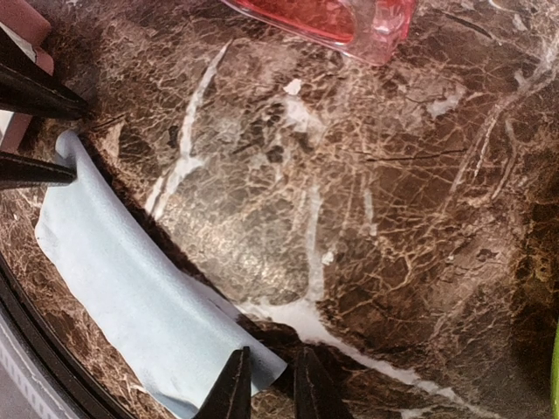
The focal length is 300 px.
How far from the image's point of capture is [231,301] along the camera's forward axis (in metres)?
0.101

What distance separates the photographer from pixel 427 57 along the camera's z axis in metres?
0.077

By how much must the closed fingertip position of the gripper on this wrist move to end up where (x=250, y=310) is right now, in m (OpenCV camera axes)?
(-0.008, -0.017, 0.006)

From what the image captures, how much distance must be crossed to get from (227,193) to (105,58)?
93mm

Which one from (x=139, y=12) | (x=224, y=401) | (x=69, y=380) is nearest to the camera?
(x=224, y=401)

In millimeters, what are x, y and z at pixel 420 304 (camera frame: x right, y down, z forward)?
(47, 30, 83)

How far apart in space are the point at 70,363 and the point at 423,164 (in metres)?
0.206

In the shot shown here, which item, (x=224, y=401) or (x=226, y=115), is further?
(x=226, y=115)

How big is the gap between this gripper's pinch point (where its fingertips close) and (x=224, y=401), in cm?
3.3

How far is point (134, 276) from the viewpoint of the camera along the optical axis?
110 millimetres

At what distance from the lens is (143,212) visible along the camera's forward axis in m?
0.110

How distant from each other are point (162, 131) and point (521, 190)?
127mm

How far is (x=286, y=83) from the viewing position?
9.1 centimetres

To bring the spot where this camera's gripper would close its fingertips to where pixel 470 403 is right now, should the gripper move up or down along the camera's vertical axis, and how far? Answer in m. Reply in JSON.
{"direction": "down", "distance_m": 0.020}

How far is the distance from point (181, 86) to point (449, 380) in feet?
0.474

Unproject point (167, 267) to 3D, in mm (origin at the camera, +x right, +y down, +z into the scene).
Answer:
(-38, 21, 105)

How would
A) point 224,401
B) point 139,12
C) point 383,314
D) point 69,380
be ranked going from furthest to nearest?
point 69,380, point 139,12, point 383,314, point 224,401

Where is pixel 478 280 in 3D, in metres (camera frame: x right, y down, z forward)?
(0.065, 0.022, 0.077)

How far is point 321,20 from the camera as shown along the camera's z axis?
86 millimetres

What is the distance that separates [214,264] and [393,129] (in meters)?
0.074

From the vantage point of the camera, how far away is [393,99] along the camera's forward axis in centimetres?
8.2

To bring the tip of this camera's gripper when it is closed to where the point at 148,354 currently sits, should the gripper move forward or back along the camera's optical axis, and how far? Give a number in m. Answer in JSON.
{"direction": "forward", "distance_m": 0.020}

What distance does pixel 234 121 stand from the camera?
3.81 inches

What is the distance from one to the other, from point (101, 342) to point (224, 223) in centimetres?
9.7

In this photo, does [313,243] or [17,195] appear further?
[17,195]

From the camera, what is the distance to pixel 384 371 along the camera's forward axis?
0.087 m

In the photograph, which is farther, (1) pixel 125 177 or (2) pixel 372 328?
(1) pixel 125 177
